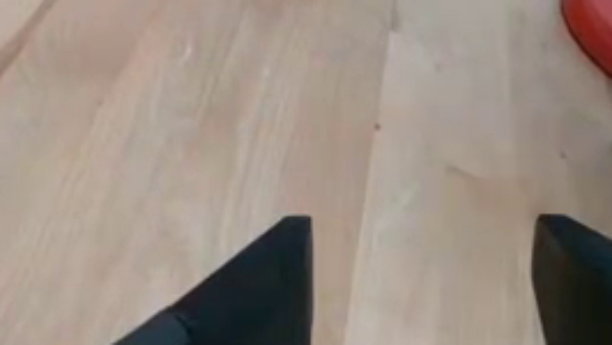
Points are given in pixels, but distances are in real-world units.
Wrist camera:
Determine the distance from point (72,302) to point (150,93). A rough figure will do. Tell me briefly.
Estimated: 12 cm.
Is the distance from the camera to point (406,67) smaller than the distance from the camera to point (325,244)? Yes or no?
no
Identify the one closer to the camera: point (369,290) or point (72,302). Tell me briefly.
It's point (72,302).
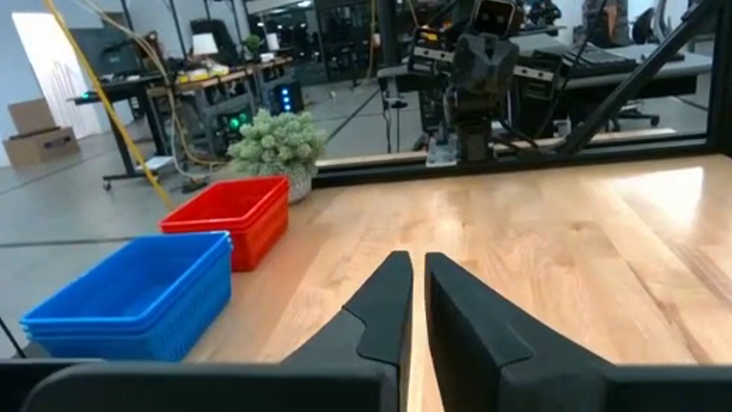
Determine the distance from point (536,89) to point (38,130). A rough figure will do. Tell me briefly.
Estimated: 593 cm.
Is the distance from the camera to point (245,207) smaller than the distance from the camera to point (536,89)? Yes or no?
no
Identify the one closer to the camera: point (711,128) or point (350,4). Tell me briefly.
It's point (711,128).
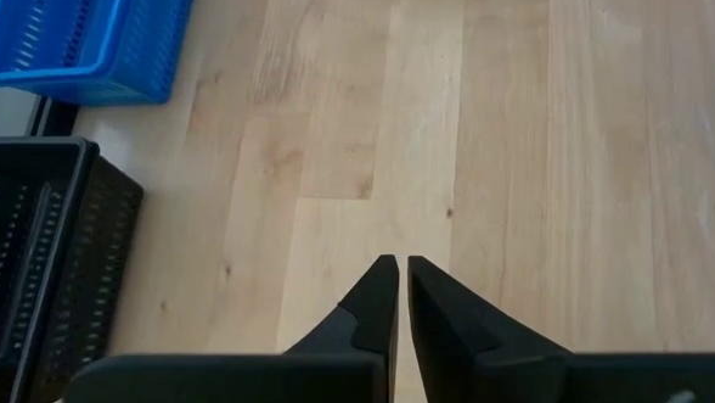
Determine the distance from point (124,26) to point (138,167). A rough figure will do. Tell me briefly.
Estimated: 10 cm.
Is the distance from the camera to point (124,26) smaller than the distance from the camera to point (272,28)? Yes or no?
yes
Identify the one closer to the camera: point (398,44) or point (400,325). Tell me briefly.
It's point (400,325).
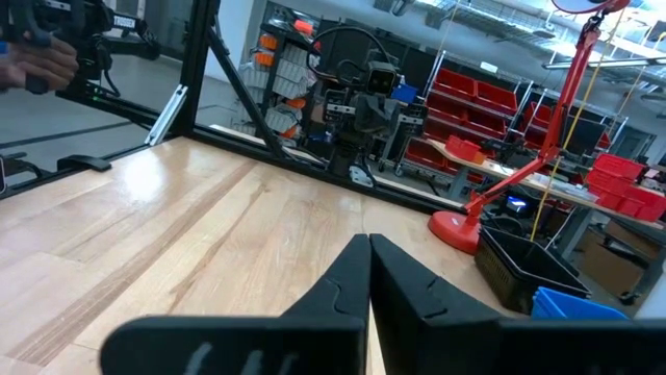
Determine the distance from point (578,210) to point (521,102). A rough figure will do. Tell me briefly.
Estimated: 138 cm.
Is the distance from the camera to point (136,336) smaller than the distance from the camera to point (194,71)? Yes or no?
yes
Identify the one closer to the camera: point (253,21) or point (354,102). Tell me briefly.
It's point (354,102).
